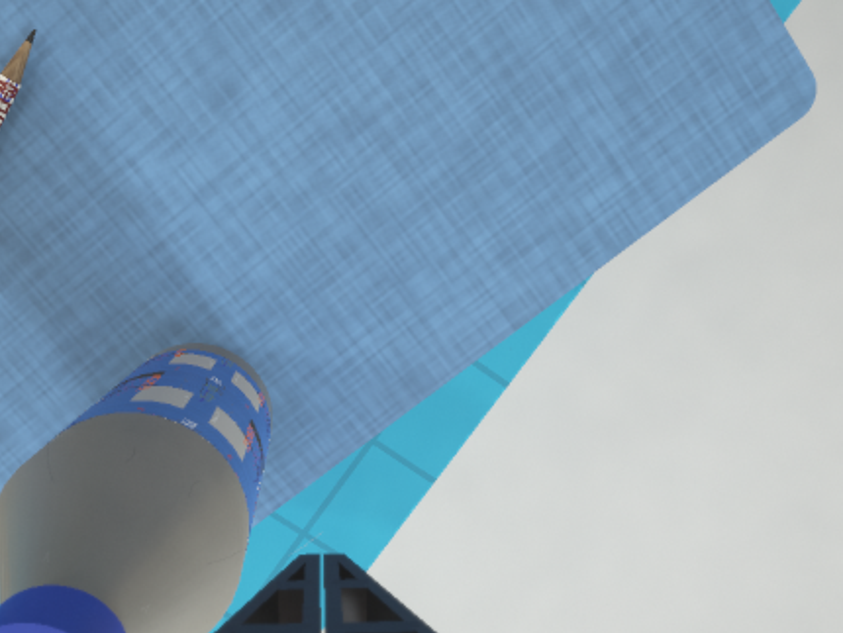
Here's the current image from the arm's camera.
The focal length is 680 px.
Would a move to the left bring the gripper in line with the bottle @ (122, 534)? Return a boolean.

True

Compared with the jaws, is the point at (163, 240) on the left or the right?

Left.

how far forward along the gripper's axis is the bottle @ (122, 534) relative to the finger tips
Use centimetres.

About 1cm.

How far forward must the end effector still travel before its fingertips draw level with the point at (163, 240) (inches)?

About 6in.

